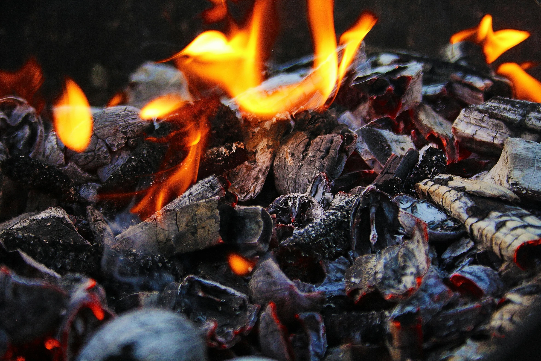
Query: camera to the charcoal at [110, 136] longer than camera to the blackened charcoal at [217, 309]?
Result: Yep
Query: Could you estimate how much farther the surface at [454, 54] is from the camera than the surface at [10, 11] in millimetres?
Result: 64 mm
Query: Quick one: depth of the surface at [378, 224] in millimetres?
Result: 279 mm
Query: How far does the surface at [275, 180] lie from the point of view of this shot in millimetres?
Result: 362 mm
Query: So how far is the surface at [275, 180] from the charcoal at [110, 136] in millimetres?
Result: 135 mm
